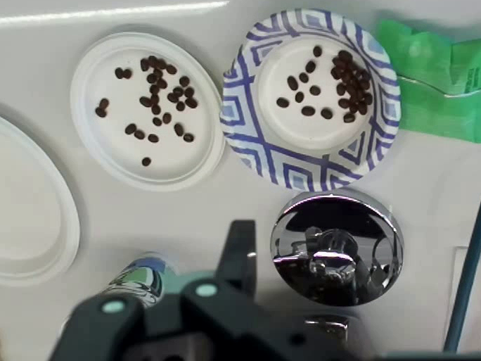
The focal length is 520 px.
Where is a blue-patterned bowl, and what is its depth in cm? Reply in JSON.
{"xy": [311, 153], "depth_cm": 45.9}
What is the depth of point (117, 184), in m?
0.524
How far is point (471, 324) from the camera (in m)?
0.510
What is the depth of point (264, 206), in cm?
49.9
